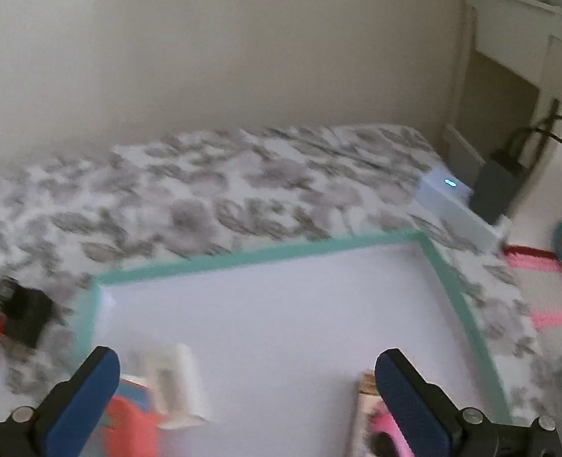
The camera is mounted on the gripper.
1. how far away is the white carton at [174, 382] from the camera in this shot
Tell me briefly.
About 6.5 in.
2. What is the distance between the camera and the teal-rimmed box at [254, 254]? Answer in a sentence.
That's 9.7 in.
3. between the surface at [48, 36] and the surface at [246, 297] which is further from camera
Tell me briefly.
Farther: the surface at [48, 36]
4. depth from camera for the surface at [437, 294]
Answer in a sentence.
The surface at [437, 294] sits about 9.5 in away.
